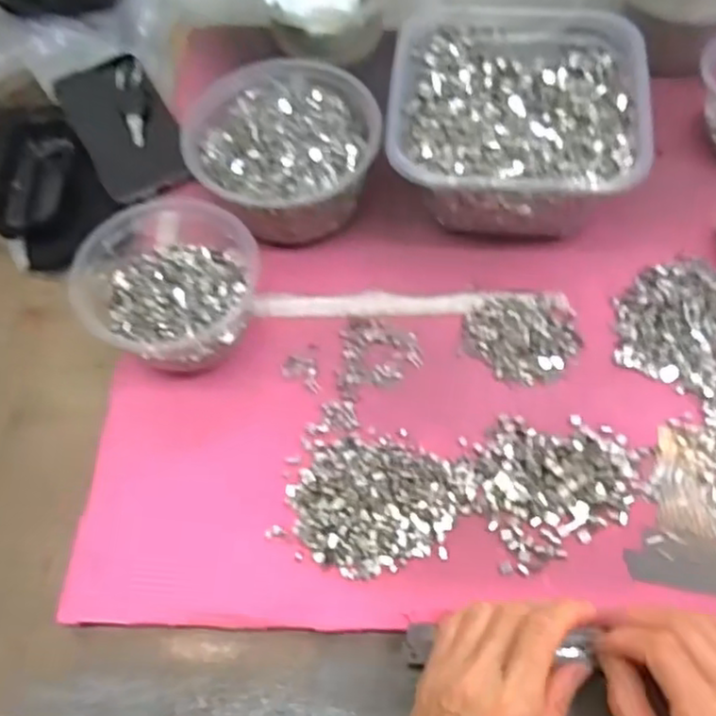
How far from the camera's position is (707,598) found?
0.38 m

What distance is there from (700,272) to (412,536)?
0.27 m

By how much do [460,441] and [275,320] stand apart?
15.9cm

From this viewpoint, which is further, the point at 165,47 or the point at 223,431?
the point at 165,47

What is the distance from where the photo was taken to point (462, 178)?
471 mm

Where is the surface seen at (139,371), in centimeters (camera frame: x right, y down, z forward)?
(-14.6, 1.2, 48.5)

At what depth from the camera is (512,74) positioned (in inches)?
21.84

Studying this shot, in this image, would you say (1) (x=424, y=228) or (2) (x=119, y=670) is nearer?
(2) (x=119, y=670)

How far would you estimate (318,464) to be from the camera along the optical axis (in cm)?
43.9

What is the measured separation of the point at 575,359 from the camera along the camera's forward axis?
18.37 inches

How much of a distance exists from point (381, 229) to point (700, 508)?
0.991ft

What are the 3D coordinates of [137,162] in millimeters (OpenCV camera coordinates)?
(-177, -153, 614)

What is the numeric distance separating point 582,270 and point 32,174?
43.3cm

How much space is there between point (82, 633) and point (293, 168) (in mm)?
327

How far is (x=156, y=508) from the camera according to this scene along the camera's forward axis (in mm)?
438

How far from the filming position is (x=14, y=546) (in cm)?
44.3

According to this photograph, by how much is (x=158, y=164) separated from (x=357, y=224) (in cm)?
19.0

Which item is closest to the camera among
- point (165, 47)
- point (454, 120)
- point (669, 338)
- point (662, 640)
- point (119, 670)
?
point (662, 640)

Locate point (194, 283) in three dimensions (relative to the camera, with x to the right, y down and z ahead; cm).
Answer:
(-10.7, -4.6, 48.9)

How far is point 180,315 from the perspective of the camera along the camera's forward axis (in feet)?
1.57

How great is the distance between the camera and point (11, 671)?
399 millimetres

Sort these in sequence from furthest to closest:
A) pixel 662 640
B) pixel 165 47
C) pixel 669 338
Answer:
1. pixel 165 47
2. pixel 669 338
3. pixel 662 640

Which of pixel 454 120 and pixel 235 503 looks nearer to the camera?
pixel 235 503
